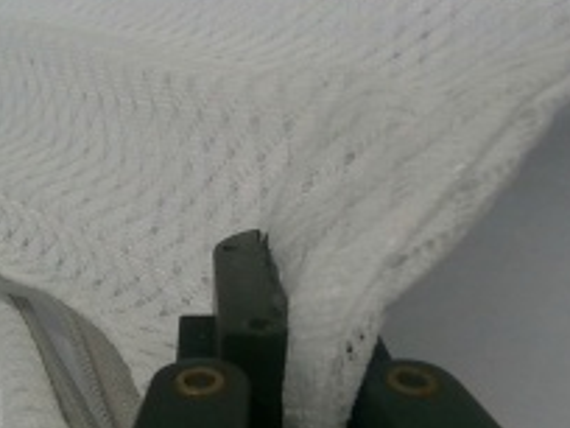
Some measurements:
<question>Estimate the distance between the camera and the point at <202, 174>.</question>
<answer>The distance from the camera to the point at <202, 174> is 162 mm.</answer>
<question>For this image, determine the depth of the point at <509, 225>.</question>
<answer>Relative to the camera, the point at <509, 225> sits at a depth of 142 mm.</answer>
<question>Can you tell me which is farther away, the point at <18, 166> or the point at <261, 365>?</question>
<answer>As for the point at <18, 166> and the point at <261, 365>, the farther away is the point at <18, 166>.</answer>
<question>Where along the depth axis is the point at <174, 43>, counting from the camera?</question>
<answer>The point at <174, 43> is at a depth of 189 mm.</answer>
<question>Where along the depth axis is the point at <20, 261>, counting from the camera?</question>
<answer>Relative to the camera, the point at <20, 261> sits at a depth of 170 mm.</answer>
